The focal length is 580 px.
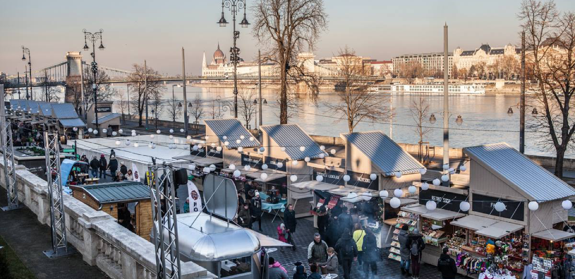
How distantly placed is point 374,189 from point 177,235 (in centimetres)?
966

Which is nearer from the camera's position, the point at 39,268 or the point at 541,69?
the point at 39,268

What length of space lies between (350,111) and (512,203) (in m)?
28.4

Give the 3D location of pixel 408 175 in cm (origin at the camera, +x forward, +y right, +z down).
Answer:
(1544, 321, 95)

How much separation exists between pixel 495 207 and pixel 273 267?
471 cm

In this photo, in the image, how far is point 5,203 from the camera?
12.5 m

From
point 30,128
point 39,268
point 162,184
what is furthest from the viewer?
point 30,128

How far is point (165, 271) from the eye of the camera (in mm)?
5992

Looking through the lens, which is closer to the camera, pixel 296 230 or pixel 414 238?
pixel 414 238

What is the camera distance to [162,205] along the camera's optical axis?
1284 centimetres

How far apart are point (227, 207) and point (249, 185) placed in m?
8.53

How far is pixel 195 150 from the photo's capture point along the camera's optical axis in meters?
22.2

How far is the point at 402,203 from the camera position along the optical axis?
14.2m

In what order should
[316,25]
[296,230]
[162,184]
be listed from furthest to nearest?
[316,25]
[296,230]
[162,184]

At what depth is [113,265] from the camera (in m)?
7.60

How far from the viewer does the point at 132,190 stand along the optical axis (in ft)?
39.1

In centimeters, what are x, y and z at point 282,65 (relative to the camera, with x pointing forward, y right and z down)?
(2752, -26, -351)

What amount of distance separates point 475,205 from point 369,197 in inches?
122

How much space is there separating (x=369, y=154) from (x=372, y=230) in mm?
2183

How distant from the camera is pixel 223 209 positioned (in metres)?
10.3

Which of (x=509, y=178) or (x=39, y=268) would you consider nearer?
(x=39, y=268)

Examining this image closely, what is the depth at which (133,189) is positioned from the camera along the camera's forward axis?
12008 mm

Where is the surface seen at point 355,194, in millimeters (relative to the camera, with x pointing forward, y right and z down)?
(14523, 1701, 1381)
